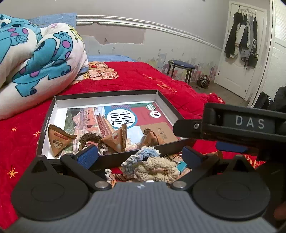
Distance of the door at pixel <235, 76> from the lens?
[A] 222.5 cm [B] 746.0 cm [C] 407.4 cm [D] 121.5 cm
[A] 222.5 cm
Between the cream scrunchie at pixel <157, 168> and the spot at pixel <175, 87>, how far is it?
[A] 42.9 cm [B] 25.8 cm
[A] 42.9 cm
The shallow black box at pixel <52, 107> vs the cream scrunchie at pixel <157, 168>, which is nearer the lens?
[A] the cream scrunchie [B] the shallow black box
[A] the cream scrunchie
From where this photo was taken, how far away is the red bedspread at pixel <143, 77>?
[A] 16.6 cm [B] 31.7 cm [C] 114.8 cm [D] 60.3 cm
[D] 60.3 cm
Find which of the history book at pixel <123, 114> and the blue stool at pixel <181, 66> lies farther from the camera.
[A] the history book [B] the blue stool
[B] the blue stool
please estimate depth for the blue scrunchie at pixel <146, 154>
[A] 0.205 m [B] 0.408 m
[A] 0.205 m
